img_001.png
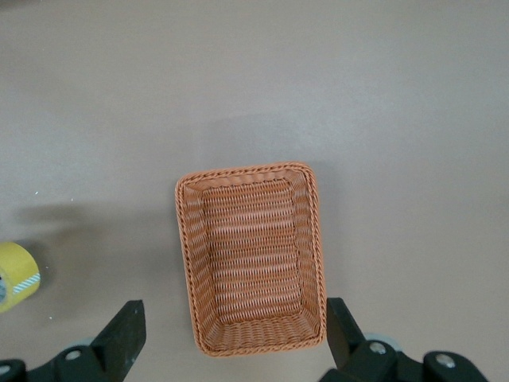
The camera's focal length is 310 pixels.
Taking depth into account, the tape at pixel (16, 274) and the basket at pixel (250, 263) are 39 centimetres apart.
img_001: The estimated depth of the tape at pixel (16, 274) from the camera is 48 centimetres.
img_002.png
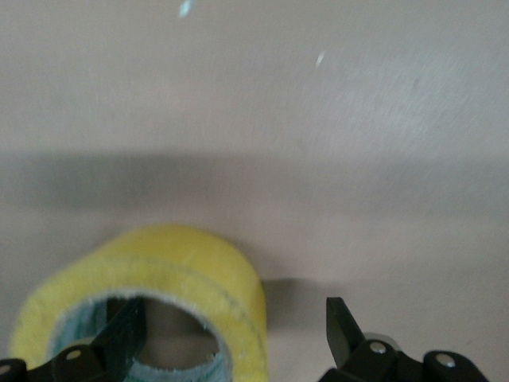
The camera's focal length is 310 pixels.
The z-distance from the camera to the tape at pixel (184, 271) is 12 centimetres.
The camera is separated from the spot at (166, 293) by 12 centimetres.
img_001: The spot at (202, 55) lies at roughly 57 centimetres from the camera.
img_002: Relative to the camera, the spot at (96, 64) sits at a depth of 15 centimetres.
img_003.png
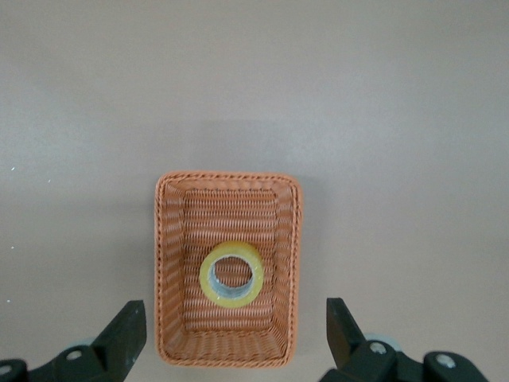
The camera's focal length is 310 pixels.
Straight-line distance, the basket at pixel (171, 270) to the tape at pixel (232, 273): 11 centimetres.
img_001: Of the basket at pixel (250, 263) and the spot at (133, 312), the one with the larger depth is the basket at pixel (250, 263).
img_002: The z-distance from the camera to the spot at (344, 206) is 16 centimetres.
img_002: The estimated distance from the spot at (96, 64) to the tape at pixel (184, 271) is 11 centimetres.
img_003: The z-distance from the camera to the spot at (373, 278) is 58 centimetres.
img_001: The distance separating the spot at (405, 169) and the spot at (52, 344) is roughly 79 centimetres.
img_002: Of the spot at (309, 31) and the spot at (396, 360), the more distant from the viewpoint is the spot at (309, 31).
